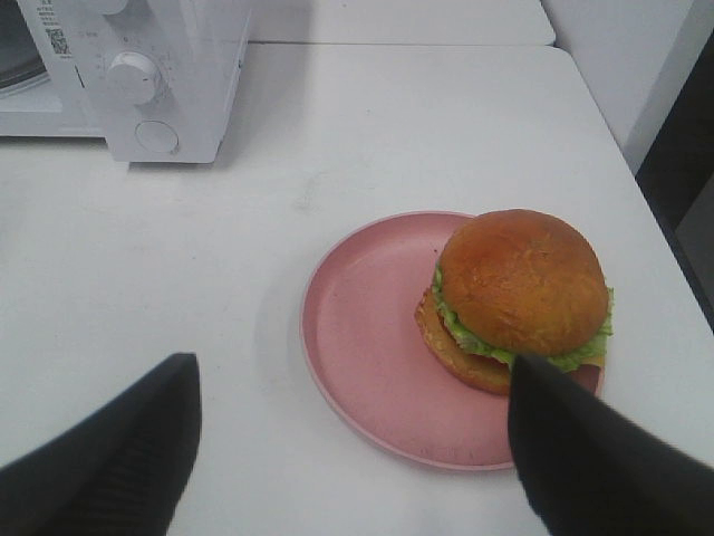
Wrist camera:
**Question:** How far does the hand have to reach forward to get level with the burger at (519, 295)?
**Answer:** 180 millimetres

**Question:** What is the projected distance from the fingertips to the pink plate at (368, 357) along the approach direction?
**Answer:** 236 millimetres

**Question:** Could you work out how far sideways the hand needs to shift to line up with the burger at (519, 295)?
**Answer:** Right: 95 millimetres

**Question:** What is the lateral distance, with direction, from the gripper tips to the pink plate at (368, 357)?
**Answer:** Right: 13 millimetres

